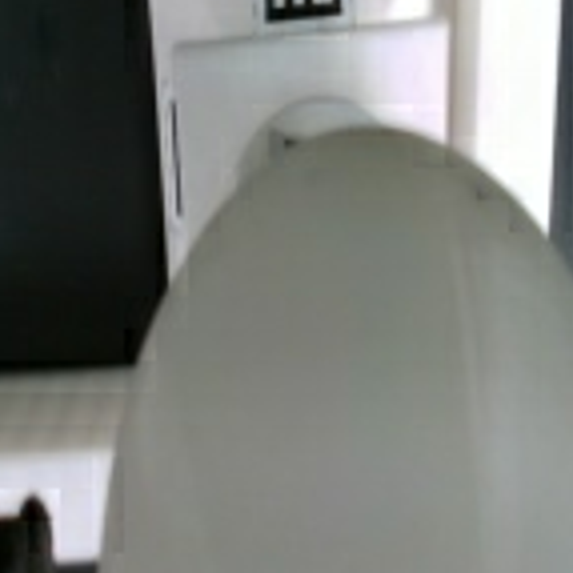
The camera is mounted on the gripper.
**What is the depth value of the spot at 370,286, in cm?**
About 6.9 cm.

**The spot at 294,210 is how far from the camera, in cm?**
7.1 cm.

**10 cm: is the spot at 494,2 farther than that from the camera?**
yes

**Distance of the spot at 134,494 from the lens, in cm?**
That's 6.7 cm.

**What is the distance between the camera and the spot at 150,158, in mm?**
Estimated at 194 mm.

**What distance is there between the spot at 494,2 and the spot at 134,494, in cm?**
About 12.2 cm.

